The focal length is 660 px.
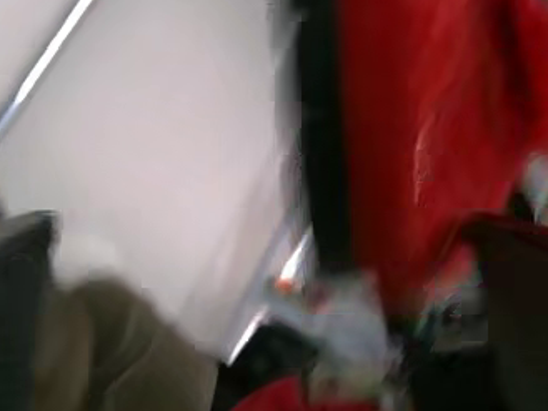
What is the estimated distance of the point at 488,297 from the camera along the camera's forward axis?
0.107 metres

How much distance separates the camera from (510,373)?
3.92 inches

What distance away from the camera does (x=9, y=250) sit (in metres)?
0.084

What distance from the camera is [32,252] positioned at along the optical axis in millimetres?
94
